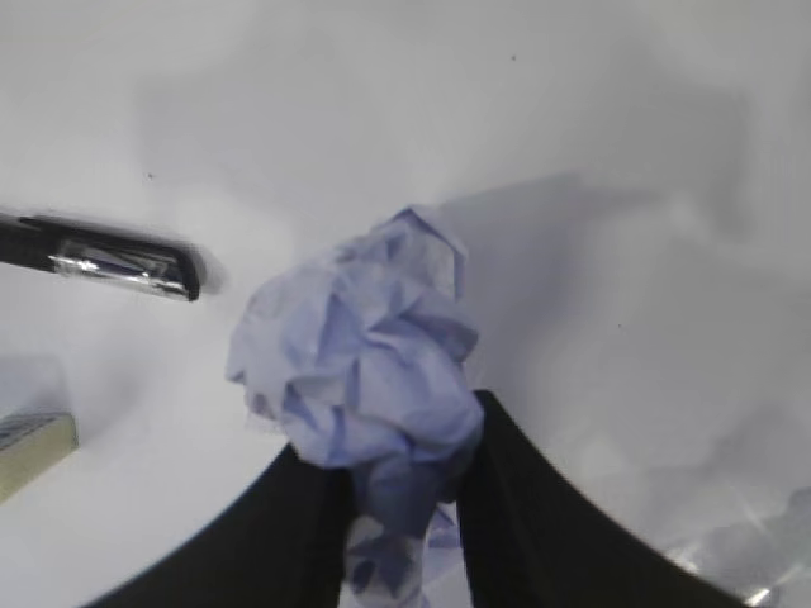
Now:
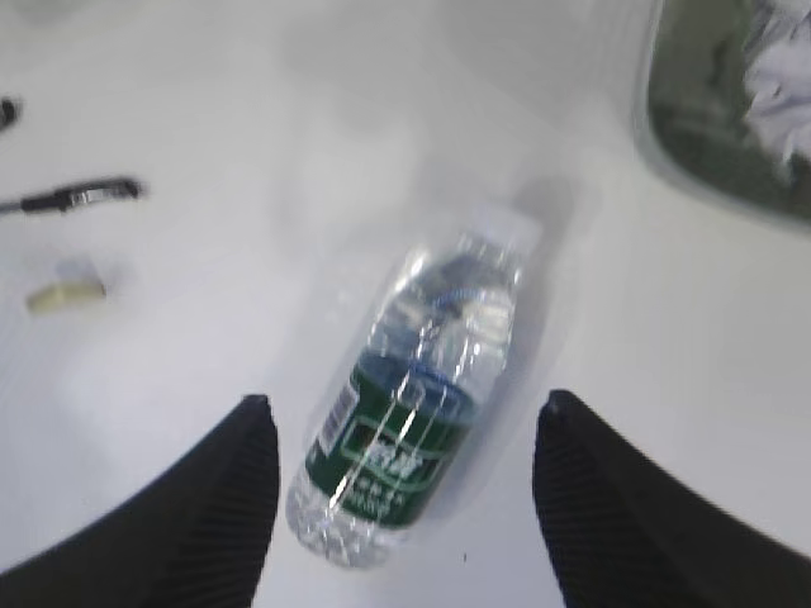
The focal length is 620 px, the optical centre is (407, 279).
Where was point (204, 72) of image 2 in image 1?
[398, 117]
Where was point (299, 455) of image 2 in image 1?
out of view
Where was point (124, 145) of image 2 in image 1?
[193, 191]
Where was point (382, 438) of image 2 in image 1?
out of view
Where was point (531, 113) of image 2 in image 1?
out of view
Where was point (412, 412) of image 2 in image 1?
out of view
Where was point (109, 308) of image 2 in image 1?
[75, 469]
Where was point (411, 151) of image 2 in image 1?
[735, 398]
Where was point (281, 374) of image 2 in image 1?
out of view
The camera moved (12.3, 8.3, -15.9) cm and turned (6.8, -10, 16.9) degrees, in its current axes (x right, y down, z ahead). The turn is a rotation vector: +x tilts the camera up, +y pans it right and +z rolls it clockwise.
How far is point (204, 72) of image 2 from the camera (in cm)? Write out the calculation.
In image 1: (398, 117)
Lens distortion: small
Without the rotation = (398, 117) rotated by (-6.8, 10, -16.9) degrees = (469, 186)
Shift in x = 469 - 204 = 265 px
Pixels from centre = 469 - 407 = 62 px
Depth = (focal length * move right - pixels from centre * move ahead) / shift = (620 * 12.3 - 62 * (-15.9)) / 265 = (7626 - (-985.8)) / 265 = 8611.8 / 265 = 32.5 cm
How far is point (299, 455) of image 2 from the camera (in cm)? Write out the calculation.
In image 1: out of view, so can't triangulate
Depth ≈ 32.9 cm
